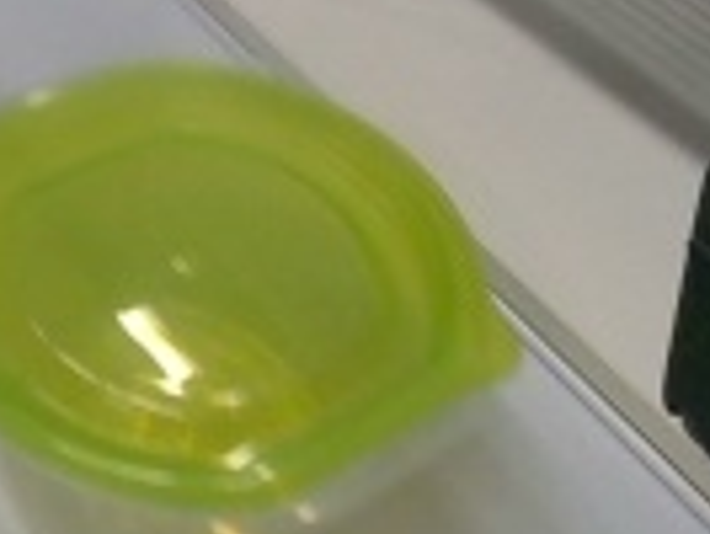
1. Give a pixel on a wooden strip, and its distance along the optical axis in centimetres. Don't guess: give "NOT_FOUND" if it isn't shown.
NOT_FOUND
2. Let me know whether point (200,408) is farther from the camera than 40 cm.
no
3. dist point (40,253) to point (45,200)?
1.2 cm
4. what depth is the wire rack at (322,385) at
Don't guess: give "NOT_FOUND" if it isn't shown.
NOT_FOUND
